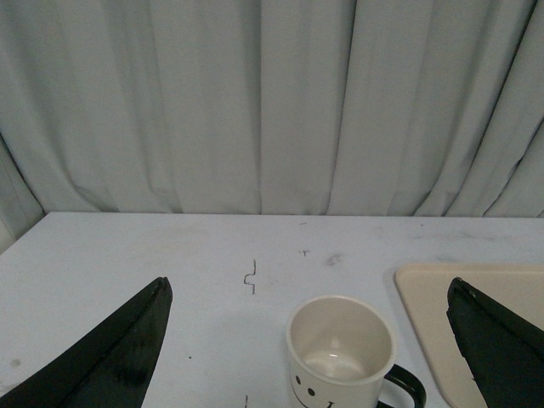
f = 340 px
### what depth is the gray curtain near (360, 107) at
47.7 centimetres

